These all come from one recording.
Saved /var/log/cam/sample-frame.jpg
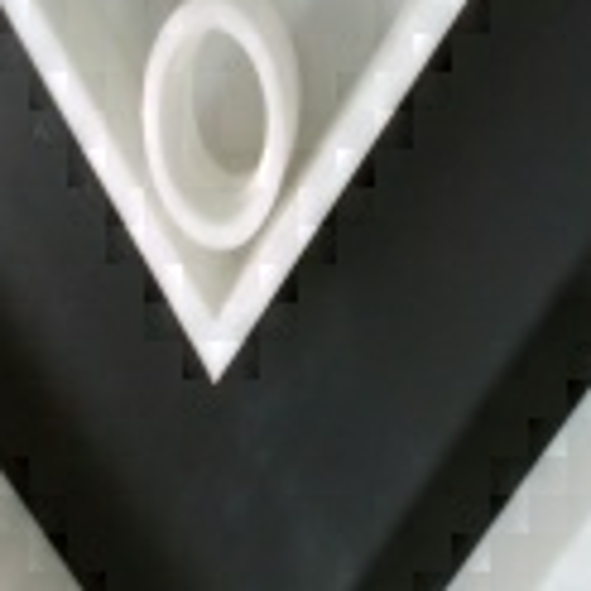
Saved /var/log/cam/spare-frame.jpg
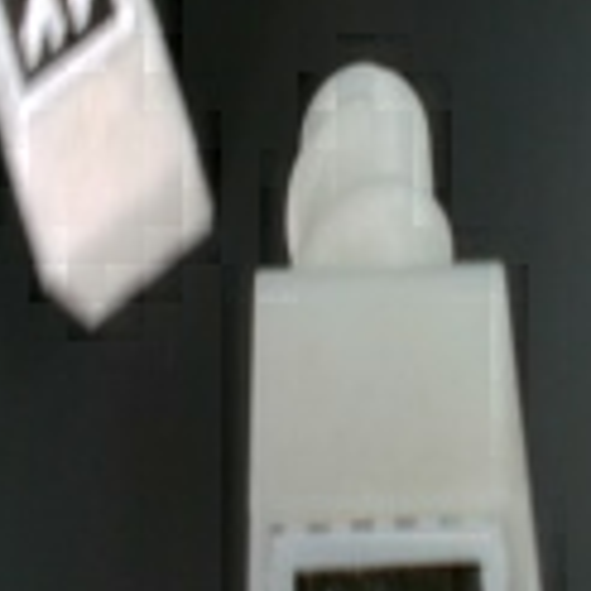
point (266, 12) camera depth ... 183 mm.
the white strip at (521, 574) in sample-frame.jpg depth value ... 192 mm.
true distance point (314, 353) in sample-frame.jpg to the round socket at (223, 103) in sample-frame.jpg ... 46 mm.
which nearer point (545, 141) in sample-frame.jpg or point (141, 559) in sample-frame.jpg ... Point (545, 141) in sample-frame.jpg.
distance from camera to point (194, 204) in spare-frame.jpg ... 171 mm.
